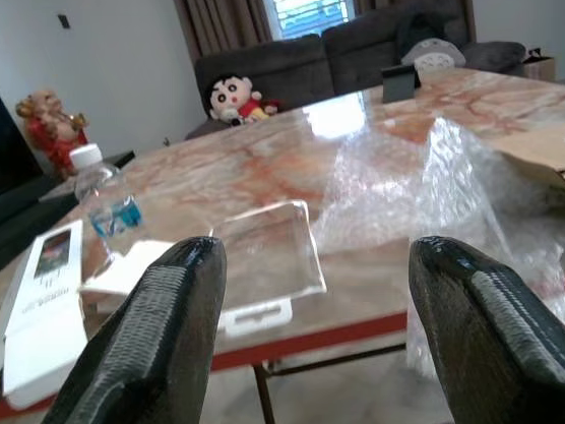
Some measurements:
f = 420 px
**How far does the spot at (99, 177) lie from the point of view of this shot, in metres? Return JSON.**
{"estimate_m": 0.434}

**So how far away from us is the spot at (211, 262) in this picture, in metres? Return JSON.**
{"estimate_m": 0.087}

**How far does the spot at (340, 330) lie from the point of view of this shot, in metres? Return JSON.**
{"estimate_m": 0.282}

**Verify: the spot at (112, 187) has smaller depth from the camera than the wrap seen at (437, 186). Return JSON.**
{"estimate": false}

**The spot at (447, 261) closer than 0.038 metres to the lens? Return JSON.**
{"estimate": false}

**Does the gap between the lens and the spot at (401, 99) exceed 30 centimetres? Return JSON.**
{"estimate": true}

